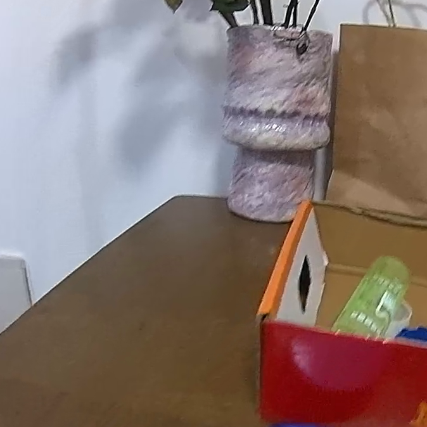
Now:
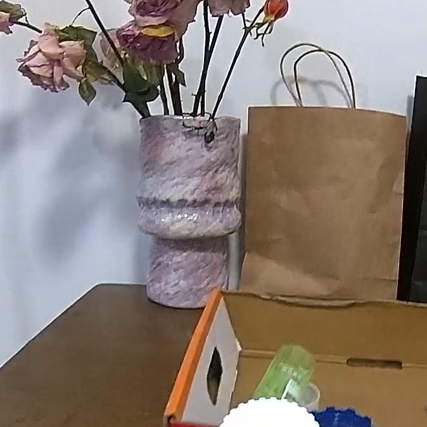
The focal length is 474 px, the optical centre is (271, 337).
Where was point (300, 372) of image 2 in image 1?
[396, 285]
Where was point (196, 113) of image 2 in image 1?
[287, 24]
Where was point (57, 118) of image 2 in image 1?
[137, 31]
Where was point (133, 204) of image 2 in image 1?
[218, 115]
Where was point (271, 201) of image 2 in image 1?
[361, 120]
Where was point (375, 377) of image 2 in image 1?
out of view
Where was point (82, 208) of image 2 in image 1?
[162, 119]
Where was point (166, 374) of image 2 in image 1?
[248, 284]
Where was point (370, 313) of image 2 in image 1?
out of view
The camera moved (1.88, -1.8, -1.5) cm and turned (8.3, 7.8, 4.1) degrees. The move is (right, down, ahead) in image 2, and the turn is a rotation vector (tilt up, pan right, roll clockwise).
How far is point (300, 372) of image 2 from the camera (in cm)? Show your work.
Match in image 1: (396, 285)
Lens distortion: too large to triangulate
Depth ~ 33.4 cm
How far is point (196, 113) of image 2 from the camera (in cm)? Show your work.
Match in image 1: (287, 24)
Lens distortion: too large to triangulate
Depth ~ 49.2 cm
